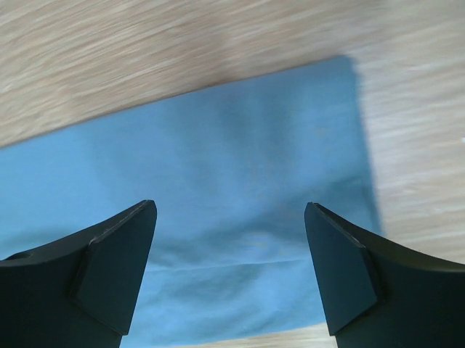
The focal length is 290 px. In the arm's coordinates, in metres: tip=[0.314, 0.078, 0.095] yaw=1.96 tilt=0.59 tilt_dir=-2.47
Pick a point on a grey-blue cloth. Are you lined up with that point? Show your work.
Grey-blue cloth: at (231, 159)
Spot straight below the gripper: (249, 165)
Offset right in the image ~ -0.014 m
Offset up in the image ~ 0.005 m
Image right, in the arm's axes = (cos(yaw), sin(yaw)) = (cos(1.96), sin(1.96)) = (-0.379, 0.925)
Image up, in the arm's axes = (-sin(yaw), cos(yaw)) = (-0.925, -0.379)
Move = offset right * image right + offset up * image up = -0.014 * (-0.379, 0.925) + 0.005 * (-0.925, -0.379) = (0.001, -0.015) m
Target = tip + move = (0.314, 0.078) + (0.001, -0.015) = (0.315, 0.063) m
Distance to move = sqrt(0.001**2 + (-0.015)**2) = 0.015 m
Lined up (within 0.02 m)? 0.015 < 0.02, so yes
